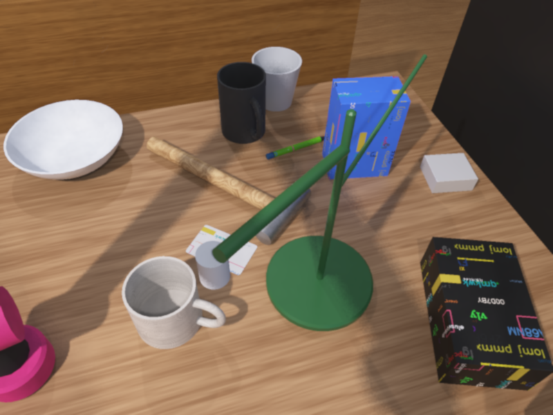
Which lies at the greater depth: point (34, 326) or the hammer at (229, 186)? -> the hammer at (229, 186)
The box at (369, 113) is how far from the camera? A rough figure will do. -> 623 millimeters
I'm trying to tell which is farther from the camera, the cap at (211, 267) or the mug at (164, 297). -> the mug
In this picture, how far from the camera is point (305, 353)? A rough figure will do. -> 531 millimeters
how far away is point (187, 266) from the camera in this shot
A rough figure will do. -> 516 millimeters
